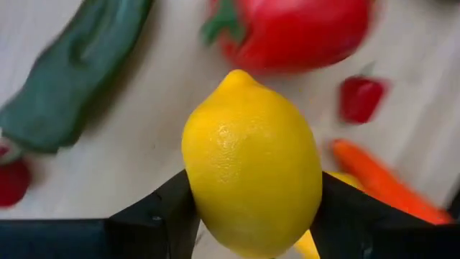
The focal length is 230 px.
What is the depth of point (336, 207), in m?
0.072
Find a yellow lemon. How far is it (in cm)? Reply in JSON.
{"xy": [251, 165], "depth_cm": 7.2}
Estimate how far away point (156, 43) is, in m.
0.153
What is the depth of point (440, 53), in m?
0.211
